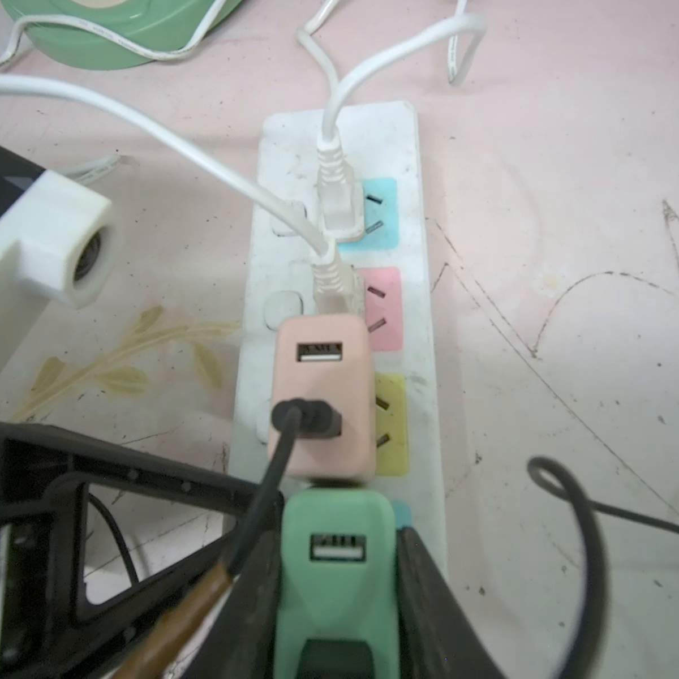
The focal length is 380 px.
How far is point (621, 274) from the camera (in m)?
0.177
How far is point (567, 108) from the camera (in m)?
0.208
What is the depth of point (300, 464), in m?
0.094
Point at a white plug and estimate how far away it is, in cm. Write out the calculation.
Position in the image: (340, 189)
Edge pixels: (335, 133), (345, 242)
Size in pixels = √((345 - 335)² + (242 - 133)²) = 109 px
Physical size ≈ 4.1 cm
Depth = focal length · physical size / size in pixels = 380 · 4.1 / 109 = 14.3 cm
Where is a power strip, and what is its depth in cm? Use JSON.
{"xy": [378, 128], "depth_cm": 18.8}
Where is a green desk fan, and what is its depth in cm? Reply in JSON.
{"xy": [159, 24], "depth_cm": 23.8}
